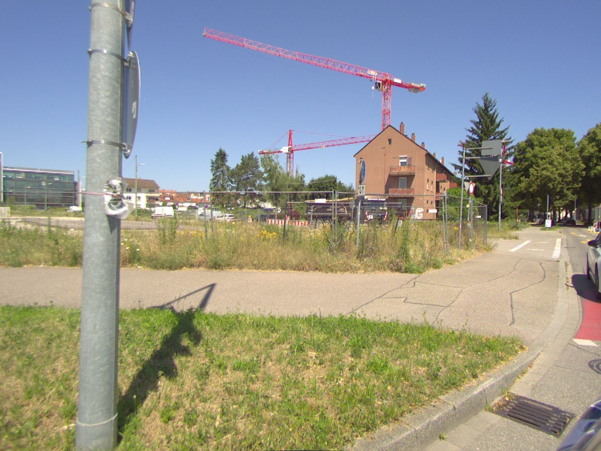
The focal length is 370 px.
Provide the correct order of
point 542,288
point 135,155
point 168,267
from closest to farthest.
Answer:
point 542,288
point 168,267
point 135,155

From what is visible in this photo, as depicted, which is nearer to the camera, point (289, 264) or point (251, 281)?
point (251, 281)

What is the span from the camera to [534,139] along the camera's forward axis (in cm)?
7025

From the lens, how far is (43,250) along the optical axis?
9.81 metres

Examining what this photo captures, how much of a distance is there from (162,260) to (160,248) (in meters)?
0.70

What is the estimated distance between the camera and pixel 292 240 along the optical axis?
10787 millimetres

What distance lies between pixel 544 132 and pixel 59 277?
8194 cm

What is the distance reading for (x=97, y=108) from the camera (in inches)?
79.2

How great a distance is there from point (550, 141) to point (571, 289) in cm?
7315

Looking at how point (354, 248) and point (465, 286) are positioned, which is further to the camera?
point (354, 248)

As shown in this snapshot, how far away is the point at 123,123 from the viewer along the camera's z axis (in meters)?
2.40

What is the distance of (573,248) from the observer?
18.5 m

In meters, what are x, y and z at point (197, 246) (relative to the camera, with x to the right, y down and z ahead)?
(-2.65, 0.52, 9.66)

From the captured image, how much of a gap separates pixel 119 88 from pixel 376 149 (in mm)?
50363

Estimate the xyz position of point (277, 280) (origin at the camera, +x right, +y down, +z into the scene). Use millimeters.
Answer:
(-488, 1118, 7967)

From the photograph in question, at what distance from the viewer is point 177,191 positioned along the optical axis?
34.6 feet

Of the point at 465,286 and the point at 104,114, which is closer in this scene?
the point at 104,114

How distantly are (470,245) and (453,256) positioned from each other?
3.03 meters

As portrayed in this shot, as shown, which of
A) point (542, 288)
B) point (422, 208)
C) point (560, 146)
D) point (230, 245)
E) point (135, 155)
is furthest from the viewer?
point (560, 146)

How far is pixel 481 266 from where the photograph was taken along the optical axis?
33.8ft

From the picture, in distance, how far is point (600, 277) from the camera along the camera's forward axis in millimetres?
7217

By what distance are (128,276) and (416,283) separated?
6.26 meters

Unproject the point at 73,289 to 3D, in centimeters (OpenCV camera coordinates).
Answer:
(-419, 113, 694)
